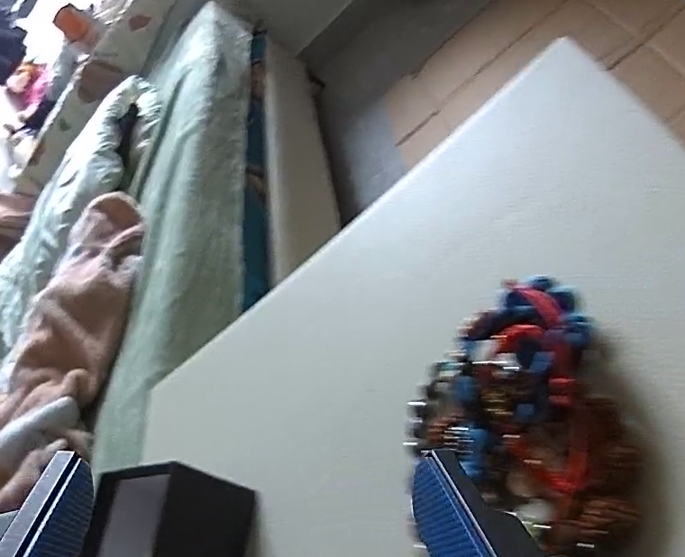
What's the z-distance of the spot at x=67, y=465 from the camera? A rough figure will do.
10 cm.

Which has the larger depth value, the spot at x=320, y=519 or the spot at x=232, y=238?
The spot at x=232, y=238.

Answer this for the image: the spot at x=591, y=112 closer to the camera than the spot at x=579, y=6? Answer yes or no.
Yes.

